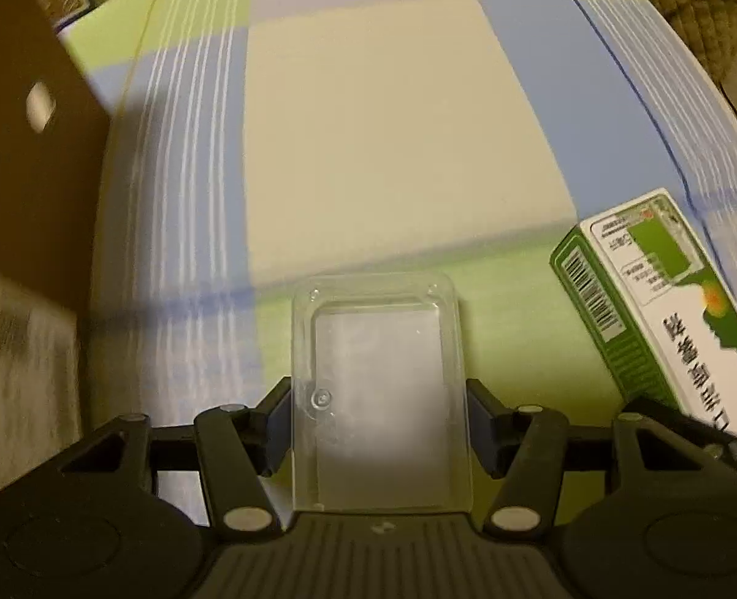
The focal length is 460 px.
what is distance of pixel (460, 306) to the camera Around 16.9 centimeters.
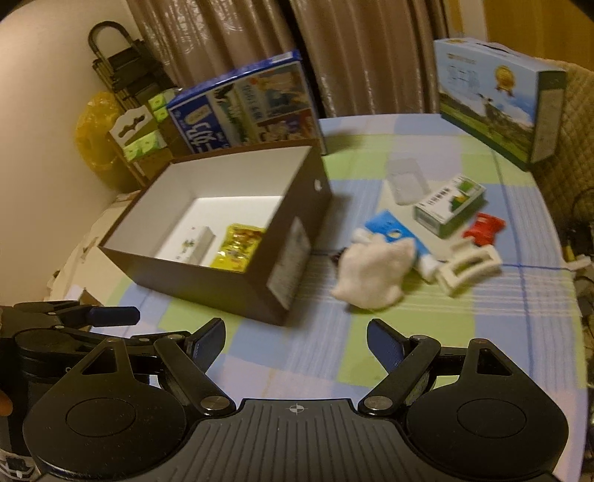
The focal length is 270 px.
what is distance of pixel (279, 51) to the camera Around 125.2 centimeters.
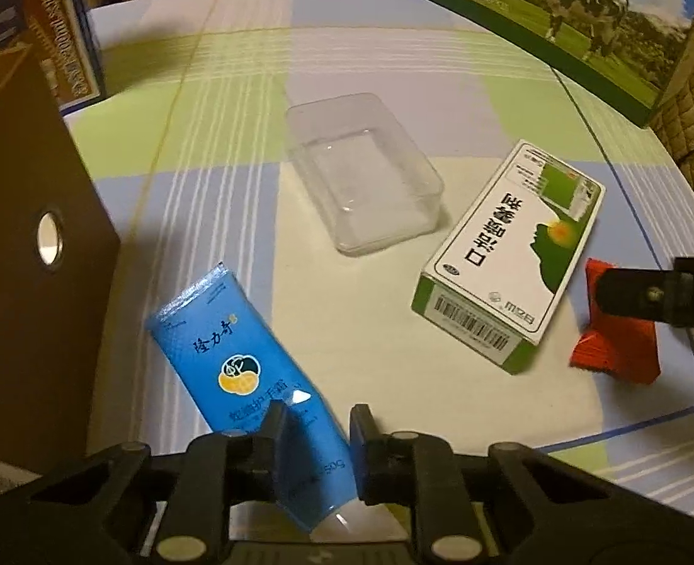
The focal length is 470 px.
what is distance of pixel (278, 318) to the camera Around 20.4 centimeters.
